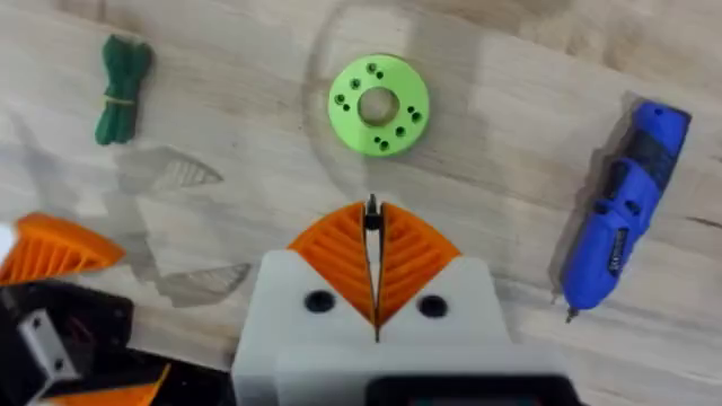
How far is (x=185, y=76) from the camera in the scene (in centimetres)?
37.5

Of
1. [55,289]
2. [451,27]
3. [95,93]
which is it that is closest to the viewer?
[451,27]

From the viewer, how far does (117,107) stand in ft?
1.204

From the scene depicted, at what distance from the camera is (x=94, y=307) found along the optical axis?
0.457 m

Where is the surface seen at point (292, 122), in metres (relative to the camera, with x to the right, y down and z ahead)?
(-0.069, -0.070, 0.388)

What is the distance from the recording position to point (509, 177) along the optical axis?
0.404 m

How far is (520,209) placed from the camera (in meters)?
0.415

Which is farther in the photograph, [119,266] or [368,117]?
[119,266]

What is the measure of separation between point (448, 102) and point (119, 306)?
0.416 metres

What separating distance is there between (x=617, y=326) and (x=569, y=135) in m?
0.236

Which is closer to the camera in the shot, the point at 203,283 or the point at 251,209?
the point at 251,209

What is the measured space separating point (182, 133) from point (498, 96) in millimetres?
298

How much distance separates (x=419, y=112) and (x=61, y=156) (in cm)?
35.0

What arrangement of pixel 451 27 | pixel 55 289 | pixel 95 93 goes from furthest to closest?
pixel 55 289
pixel 95 93
pixel 451 27

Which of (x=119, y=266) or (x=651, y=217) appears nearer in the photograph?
(x=651, y=217)

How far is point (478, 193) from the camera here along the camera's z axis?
0.410 meters

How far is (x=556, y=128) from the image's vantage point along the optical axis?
0.385 metres

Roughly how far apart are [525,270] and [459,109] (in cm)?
18.9

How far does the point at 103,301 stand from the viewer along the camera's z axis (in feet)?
1.495

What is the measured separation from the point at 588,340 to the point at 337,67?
408 millimetres

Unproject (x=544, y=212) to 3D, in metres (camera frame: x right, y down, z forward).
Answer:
(0.180, 0.016, 0.416)

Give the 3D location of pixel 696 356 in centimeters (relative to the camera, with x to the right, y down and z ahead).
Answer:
(38.1, 18.5, 47.5)

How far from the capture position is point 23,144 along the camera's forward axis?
40.1 centimetres
